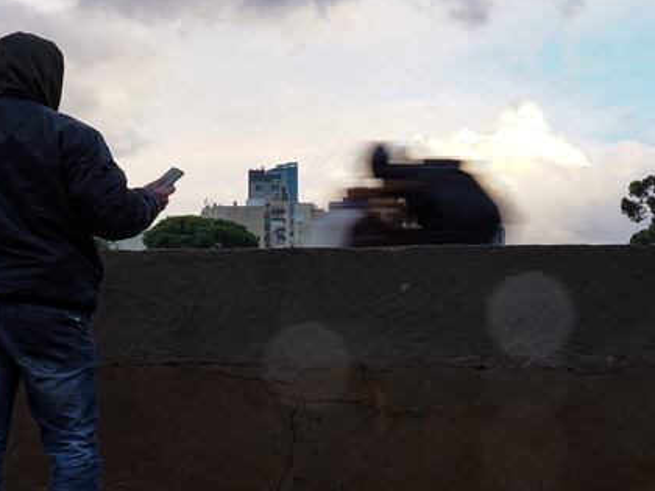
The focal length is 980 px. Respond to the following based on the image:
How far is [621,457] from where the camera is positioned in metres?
3.85

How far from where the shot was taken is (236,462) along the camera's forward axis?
404 cm

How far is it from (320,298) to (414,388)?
533 mm

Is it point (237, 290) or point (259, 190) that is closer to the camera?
point (237, 290)

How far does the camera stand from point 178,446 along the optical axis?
13.4 feet

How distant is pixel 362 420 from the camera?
13.1 ft

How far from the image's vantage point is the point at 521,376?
3914 mm

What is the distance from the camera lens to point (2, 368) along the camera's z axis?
3.29m

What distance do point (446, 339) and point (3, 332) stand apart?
169 centimetres

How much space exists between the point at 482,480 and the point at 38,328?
1838mm

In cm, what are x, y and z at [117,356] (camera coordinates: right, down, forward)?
(-87, 46, 414)

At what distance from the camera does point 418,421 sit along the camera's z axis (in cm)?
396

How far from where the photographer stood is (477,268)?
3.97 m

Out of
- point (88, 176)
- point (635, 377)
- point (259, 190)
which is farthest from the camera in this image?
point (259, 190)

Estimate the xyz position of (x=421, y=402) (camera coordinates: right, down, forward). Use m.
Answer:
(0.38, 0.64, 3.96)

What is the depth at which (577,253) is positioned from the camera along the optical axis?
3.93 metres

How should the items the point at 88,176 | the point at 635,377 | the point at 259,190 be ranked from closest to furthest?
the point at 88,176
the point at 635,377
the point at 259,190

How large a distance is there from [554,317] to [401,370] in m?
0.66

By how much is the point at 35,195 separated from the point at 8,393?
67 cm

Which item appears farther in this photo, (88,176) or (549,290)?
(549,290)

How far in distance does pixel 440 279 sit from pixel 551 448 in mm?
817

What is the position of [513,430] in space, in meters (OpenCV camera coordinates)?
(0.76, 0.75, 3.91)

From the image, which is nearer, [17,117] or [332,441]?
[17,117]
